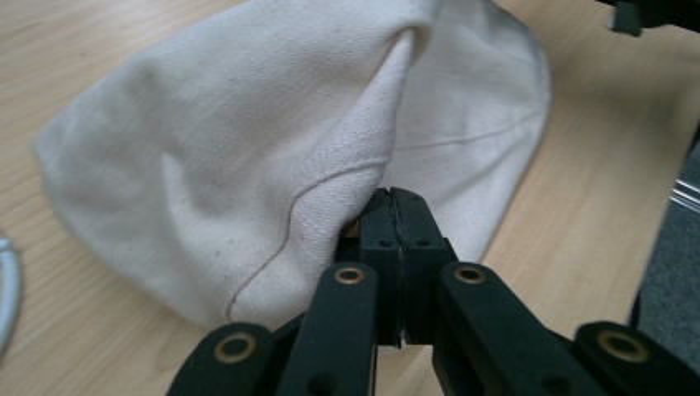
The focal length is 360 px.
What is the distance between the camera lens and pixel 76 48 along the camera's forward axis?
253 millimetres

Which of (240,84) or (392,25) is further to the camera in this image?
(240,84)

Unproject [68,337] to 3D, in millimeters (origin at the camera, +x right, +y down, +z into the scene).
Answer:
(-112, 55, 141)

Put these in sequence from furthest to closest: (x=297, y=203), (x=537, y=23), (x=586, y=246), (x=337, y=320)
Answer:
(x=537, y=23), (x=586, y=246), (x=297, y=203), (x=337, y=320)

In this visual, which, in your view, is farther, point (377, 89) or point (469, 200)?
point (469, 200)

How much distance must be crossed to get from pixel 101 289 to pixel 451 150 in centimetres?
18.1

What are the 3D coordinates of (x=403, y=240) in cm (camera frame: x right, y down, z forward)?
(1.3, 1.0, 8.4)

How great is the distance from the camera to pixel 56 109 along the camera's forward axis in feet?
0.711

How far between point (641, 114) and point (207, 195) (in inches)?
10.41

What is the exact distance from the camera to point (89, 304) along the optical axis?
0.149m

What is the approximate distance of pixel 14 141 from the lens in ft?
0.660

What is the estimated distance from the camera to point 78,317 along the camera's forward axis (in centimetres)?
14.6

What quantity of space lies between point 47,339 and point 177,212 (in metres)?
0.093

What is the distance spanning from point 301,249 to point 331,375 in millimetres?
44

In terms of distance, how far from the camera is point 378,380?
134 mm

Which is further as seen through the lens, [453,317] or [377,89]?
[377,89]

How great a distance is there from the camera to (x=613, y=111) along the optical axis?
0.228 m

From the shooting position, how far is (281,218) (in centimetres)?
9.4

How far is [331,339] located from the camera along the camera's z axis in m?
0.056

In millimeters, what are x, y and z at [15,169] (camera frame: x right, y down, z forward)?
(-179, -16, 190)

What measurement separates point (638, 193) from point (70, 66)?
1.177ft

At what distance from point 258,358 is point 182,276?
7.2 centimetres

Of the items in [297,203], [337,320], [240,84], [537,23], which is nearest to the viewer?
[337,320]
